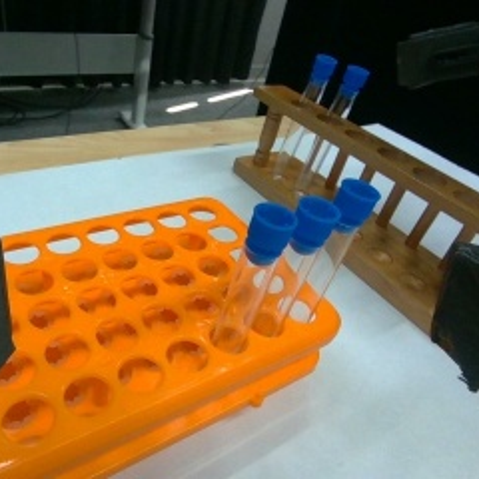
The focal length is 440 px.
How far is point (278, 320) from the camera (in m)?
0.195
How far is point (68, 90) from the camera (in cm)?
215.8
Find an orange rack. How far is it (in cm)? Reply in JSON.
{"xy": [116, 380], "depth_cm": 17.0}
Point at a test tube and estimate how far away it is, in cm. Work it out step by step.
Location: (272, 222)
Edges: (235, 272), (269, 283)
Span in pixels = √((269 − 235)² + (283 − 272)²) = 36 px
True span ≈ 1.4 cm
Depth = focal length × true span / span in pixels = 440 × 1.4 / 36 = 17.1 cm
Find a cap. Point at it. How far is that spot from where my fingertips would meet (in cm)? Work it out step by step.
Where the fingertips would meet: at (216, 269), depth ≈ 11.4 cm
Cap: at (318, 214), depth ≈ 16.4 cm
Ahead = object depth − fingertip depth = 16.4 − 11.4 = 5.0 cm
Right of the fingertips ≈ 4.3 cm
Down from the fingertips ≈ -1.7 cm
Straight-line distance = √(ahead² + right² + down²) = √(5.0² + 4.3² + (-1.7)²) = 6.8 cm
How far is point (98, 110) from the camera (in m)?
2.037
